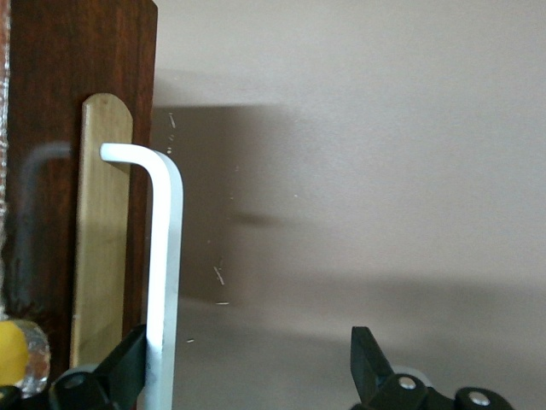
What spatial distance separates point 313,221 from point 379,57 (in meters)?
0.136

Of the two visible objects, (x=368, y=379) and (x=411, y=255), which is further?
(x=411, y=255)

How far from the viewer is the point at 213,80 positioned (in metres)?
0.282

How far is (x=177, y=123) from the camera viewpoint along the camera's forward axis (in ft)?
0.955

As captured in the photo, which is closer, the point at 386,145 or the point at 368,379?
the point at 368,379

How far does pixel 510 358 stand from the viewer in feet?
0.775

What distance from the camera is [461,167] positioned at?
24.1 cm

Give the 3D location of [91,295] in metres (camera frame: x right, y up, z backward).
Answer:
(-0.082, -0.039, -0.146)

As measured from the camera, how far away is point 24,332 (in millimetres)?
122

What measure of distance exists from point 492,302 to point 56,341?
0.882 feet

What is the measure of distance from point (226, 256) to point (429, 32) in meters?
0.236

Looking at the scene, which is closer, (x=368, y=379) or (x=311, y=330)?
(x=368, y=379)

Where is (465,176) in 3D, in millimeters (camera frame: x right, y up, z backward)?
(139, 24, -240)

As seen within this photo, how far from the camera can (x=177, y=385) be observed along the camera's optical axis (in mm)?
298

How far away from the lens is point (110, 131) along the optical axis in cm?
15.3

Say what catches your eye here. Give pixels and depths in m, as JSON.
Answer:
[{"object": "white handle", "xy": [165, 255], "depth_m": 0.132}]

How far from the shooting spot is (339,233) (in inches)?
10.32

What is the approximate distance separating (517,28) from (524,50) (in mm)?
16
